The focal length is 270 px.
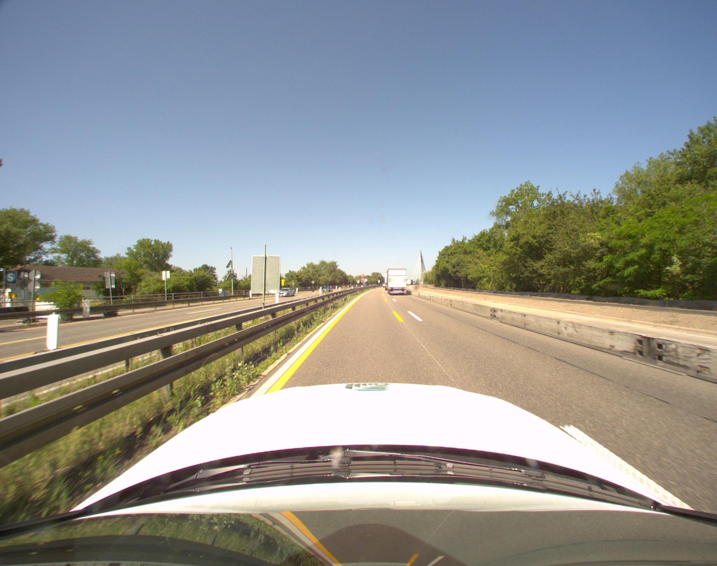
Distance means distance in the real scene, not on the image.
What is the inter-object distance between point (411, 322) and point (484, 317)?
3510 millimetres

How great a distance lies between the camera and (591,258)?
62.8 feet

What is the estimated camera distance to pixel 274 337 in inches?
277

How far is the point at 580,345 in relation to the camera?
20.6 ft

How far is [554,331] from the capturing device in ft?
23.6

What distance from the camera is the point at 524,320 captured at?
28.0 feet

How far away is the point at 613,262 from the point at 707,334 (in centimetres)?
1092

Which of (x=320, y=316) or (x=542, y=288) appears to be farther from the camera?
(x=542, y=288)

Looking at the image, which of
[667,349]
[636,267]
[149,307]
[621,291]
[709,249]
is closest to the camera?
[667,349]

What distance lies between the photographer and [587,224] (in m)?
19.5

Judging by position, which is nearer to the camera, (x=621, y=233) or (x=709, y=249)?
(x=709, y=249)

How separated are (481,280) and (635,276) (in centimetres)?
2315

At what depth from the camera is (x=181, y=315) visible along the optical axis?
61.2 ft

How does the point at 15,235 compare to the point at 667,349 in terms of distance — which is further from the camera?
the point at 15,235

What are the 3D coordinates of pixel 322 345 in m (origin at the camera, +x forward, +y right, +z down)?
(6.81, -1.05, 1.60)

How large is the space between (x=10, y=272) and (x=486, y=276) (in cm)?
4574

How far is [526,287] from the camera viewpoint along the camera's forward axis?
30.0 m

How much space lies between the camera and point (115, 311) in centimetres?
2239

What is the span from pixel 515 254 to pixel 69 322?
36.0 m

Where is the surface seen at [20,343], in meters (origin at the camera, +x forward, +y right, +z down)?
(9.91, -12.67, 2.25)

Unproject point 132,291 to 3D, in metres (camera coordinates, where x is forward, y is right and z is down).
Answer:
(29.03, -25.00, 1.05)

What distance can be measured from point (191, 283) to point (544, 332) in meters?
36.3

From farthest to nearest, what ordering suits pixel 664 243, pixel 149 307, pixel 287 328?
pixel 149 307 > pixel 664 243 > pixel 287 328
